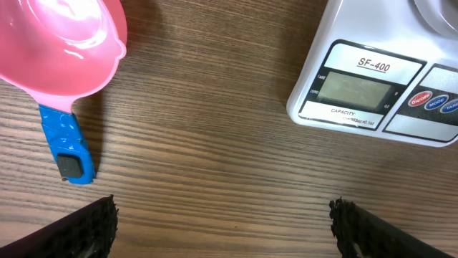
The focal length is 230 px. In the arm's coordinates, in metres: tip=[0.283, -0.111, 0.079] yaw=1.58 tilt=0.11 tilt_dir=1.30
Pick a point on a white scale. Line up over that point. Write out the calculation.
White scale: pixel (376, 90)
Where the gripper would land: (215, 117)
Error right in the image ≈ 0.107 m
Error up in the image ≈ 0.026 m
Image right, in the arm's axes = (cos(yaw), sin(yaw)) = (cos(1.58), sin(1.58)) = (-0.009, 1.000)
Image up, in the arm's axes = (-sin(yaw), cos(yaw)) = (-1.000, -0.009)
Move = error right * image right + error up * image up = 0.107 * (-0.009, 1.000) + 0.026 * (-1.000, -0.009) = (-0.027, 0.107) m
Target = tip + move = (0.283, -0.111) + (-0.027, 0.107) = (0.256, -0.004) m
Distance to move = sqrt((-0.027)^2 + 0.107^2) = 0.110 m
Lined up before the move (within 0.02 m)? 0.110 >= 0.02, so no
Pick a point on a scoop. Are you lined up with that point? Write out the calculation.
Scoop: pixel (64, 36)
Where the gripper would land: (215, 117)
Error right in the image ≈ -0.088 m
Error up in the image ≈ 0.059 m
Image right, in the arm's axes = (cos(yaw), sin(yaw)) = (cos(1.58), sin(1.58)) = (-0.009, 1.000)
Image up, in the arm's axes = (-sin(yaw), cos(yaw)) = (-1.000, -0.009)
Move = error right * image right + error up * image up = -0.088 * (-0.009, 1.000) + 0.059 * (-1.000, -0.009) = (-0.058, -0.089) m
Target = tip + move = (0.283, -0.111) + (-0.058, -0.089) = (0.225, -0.200) m
Distance to move = sqrt((-0.058)^2 + (-0.089)^2) = 0.106 m
Lined up (within 0.02 m)? 0.106 >= 0.02, so no
